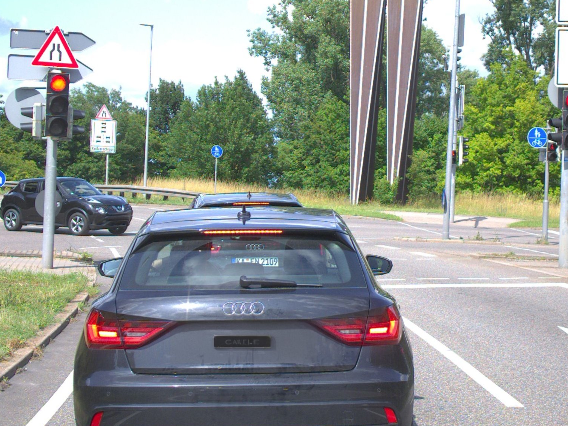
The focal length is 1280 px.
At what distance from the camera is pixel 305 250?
6.69m

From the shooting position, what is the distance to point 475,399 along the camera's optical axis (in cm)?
931

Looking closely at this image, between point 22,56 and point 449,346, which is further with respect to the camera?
point 22,56

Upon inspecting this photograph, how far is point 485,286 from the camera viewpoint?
1931 cm

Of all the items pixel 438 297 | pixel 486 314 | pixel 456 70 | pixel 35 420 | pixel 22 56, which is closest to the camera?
pixel 35 420

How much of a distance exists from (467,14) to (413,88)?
1131 inches

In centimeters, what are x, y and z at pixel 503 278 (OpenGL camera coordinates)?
(357, -106, -2085)

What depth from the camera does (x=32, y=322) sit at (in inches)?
514

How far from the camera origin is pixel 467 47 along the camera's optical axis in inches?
1392

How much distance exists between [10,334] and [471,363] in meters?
4.26

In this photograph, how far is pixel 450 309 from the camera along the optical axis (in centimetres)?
1582

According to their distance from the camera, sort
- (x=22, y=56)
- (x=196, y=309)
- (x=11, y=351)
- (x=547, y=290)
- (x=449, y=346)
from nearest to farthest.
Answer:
(x=196, y=309), (x=11, y=351), (x=449, y=346), (x=547, y=290), (x=22, y=56)

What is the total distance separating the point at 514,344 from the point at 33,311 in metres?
5.29

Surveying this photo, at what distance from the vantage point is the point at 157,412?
6061mm

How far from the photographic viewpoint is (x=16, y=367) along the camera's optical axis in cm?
1054

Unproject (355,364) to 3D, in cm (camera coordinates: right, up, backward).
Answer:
(34, -71, -607)

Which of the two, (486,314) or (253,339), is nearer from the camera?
(253,339)

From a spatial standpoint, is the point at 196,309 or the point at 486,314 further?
the point at 486,314

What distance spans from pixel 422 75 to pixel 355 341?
192 feet

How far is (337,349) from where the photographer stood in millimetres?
6126

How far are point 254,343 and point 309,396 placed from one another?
0.41 m

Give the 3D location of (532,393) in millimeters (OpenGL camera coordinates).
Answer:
(1837, -1324, -9471)

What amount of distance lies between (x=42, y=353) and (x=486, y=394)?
420 cm
